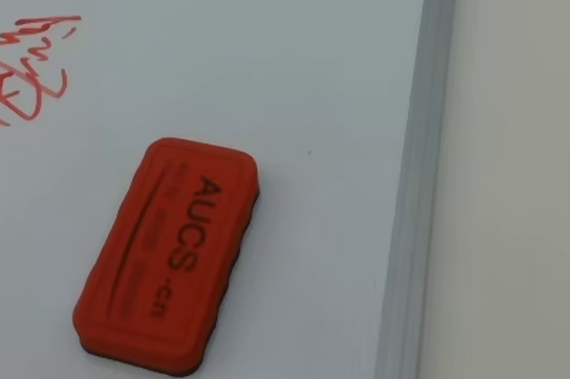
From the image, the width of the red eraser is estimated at fifty-nine millimetres.
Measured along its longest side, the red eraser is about one hundred twelve millimetres.
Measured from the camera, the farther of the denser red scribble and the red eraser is the denser red scribble.
